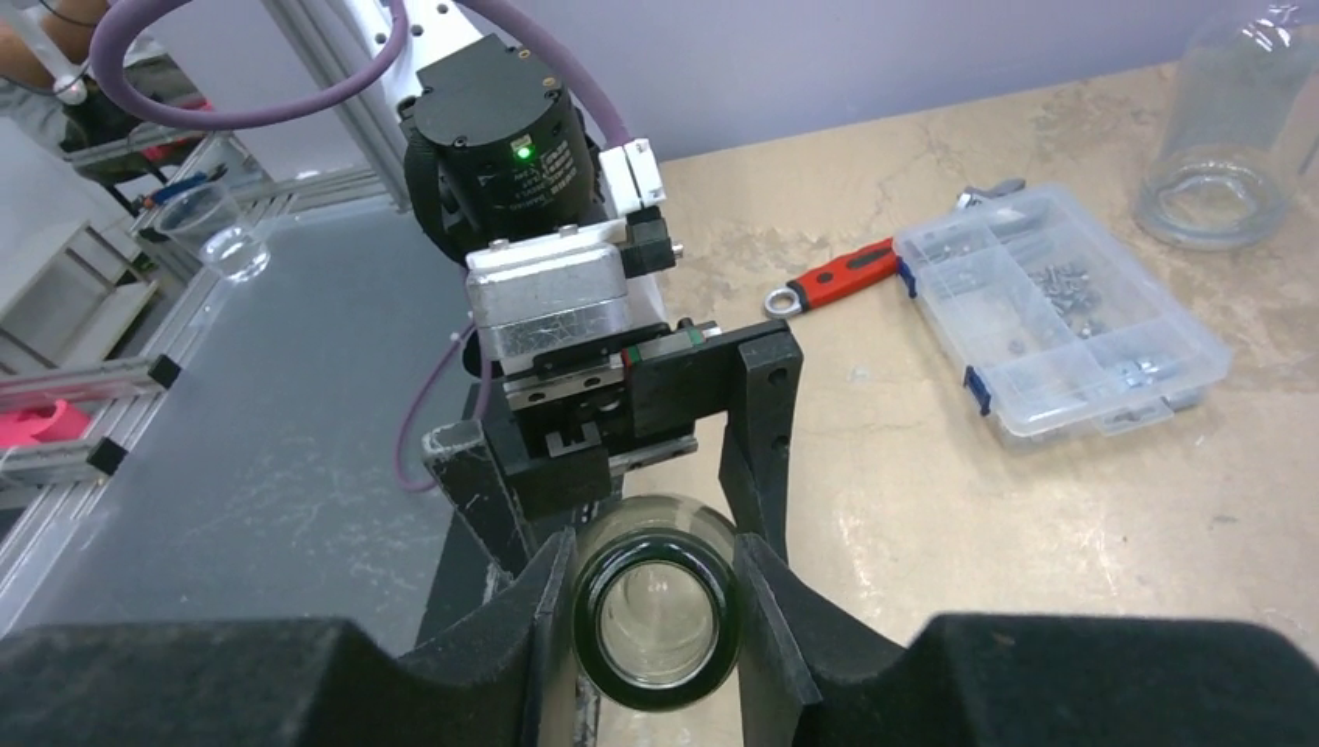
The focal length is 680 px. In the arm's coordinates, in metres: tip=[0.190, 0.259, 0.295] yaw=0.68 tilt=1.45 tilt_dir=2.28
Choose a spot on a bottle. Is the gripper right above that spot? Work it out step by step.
Bottle: at (657, 634)
Spot straight below the gripper: (660, 548)
Offset right in the image ~ 0.004 m
Offset up in the image ~ -0.027 m
Image right, in the arm's axes = (cos(yaw), sin(yaw)) = (cos(0.68), sin(0.68)) = (0.778, 0.629)
Image up, in the arm's axes = (-sin(yaw), cos(yaw)) = (-0.629, 0.778)
Move = offset right * image right + offset up * image up = 0.004 * (0.778, 0.629) + (-0.027) * (-0.629, 0.778) = (0.020, -0.018) m
Goal = tip + move = (0.190, 0.259) + (0.020, -0.018) = (0.210, 0.241) m
Distance to move = sqrt(0.020**2 + (-0.018)**2) = 0.027 m
Lined up (within 0.02 m)? 0.027 >= 0.02, so no
